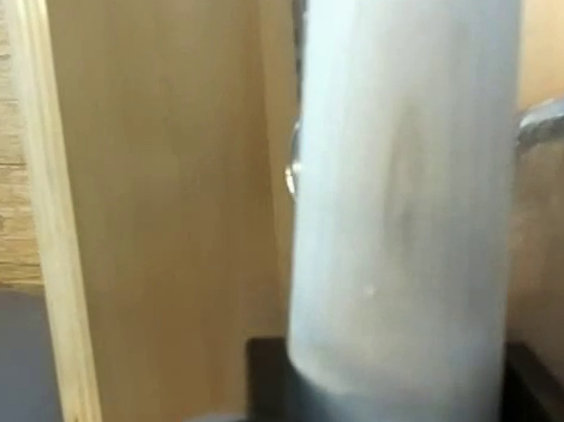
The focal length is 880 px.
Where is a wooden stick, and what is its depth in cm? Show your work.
Pixel: (397, 300)
Endpoints: (296, 218), (506, 230)
Span in pixels = √((506 − 296)² + (230 − 218)²) = 210 px
True span ≈ 3.6 cm
Distance from the camera = focal length × true span / span in pixels = 880 × 3.6 / 210 = 15.1 cm
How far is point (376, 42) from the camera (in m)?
0.142
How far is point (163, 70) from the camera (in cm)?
21.4
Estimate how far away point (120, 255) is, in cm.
20.5
